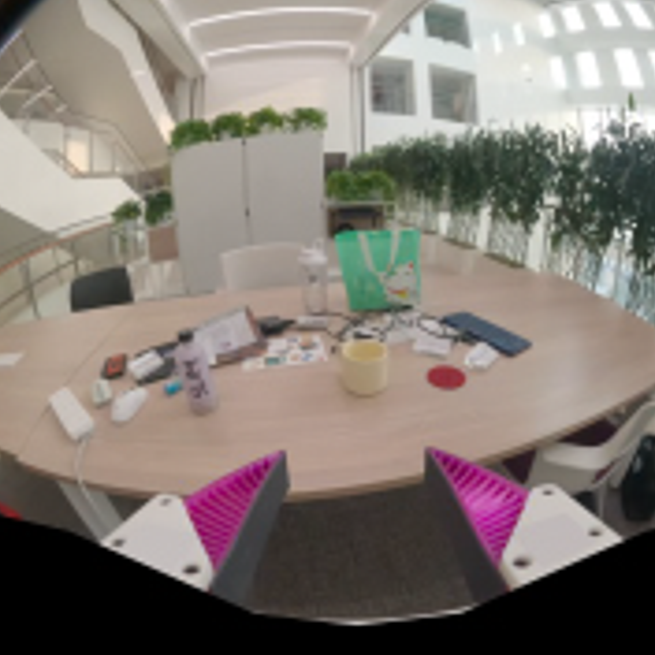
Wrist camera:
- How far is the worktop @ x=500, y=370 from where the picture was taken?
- 0.69 m.
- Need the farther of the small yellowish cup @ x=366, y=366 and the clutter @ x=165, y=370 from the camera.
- The clutter.
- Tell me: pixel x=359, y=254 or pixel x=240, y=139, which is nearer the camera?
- Pixel x=359, y=254.
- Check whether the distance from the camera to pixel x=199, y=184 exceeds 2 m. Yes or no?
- Yes.
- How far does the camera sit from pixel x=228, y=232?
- 3.11 m.
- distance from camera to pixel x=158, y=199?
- 3.02 m.
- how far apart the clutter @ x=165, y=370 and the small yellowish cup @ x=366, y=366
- 0.52 m.
